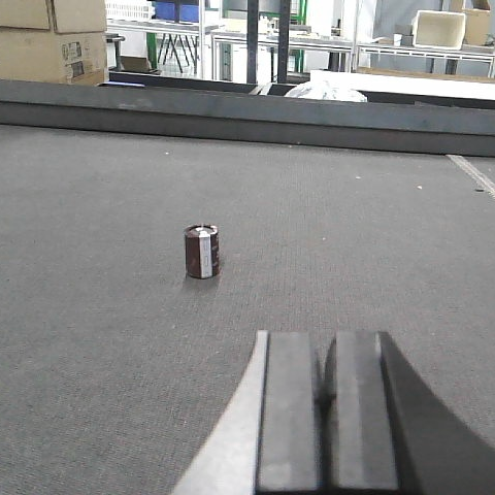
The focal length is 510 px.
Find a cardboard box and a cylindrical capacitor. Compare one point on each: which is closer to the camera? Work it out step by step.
Cardboard box: pixel (46, 40), depth ≈ 91.4 cm
Cylindrical capacitor: pixel (202, 248), depth ≈ 46.4 cm
Depths: 46.4 < 91.4
Closer: cylindrical capacitor
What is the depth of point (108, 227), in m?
0.560
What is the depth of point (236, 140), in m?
0.939
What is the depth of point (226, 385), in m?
0.343
